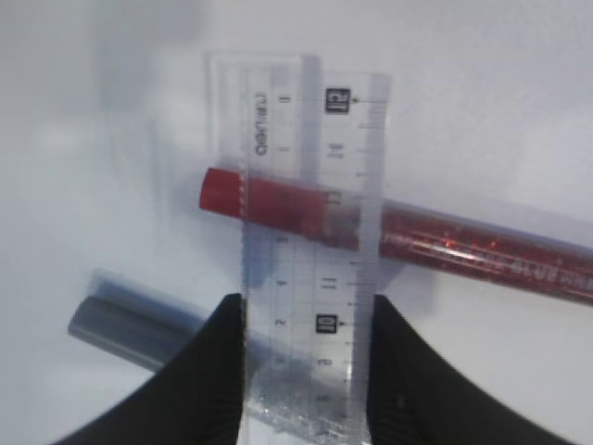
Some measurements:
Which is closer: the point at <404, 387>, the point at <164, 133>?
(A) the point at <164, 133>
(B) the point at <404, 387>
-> B
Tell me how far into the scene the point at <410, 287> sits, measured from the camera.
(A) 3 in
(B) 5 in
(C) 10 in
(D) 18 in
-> B
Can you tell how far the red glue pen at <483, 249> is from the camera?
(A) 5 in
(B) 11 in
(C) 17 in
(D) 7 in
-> A
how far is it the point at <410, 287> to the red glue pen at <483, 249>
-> 1 in
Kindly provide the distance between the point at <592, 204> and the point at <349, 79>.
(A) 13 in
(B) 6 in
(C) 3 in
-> C
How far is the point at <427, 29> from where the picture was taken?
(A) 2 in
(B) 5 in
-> B
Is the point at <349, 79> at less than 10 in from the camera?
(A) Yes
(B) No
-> A
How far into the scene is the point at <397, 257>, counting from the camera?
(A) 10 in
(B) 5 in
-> B
